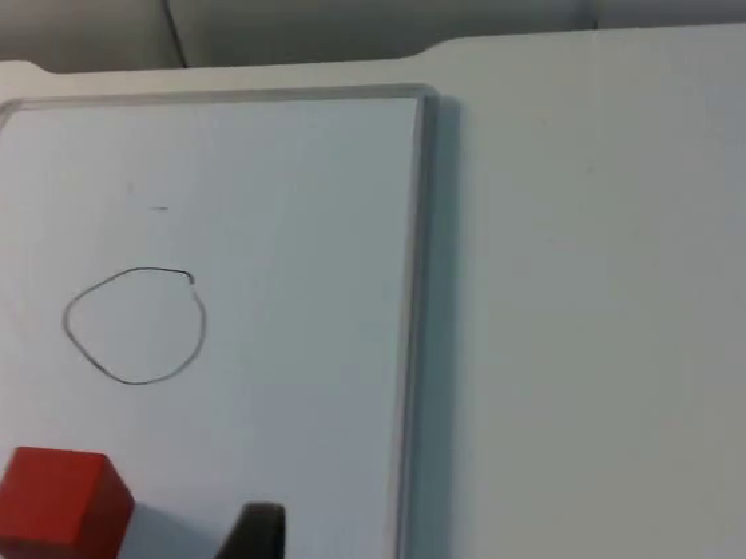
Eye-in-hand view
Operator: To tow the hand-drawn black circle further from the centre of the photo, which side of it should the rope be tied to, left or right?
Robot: left
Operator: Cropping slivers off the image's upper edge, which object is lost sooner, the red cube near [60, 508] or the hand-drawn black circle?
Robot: the hand-drawn black circle
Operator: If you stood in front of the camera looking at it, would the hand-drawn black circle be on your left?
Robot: no
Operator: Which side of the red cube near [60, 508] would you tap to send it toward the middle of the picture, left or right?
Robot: left
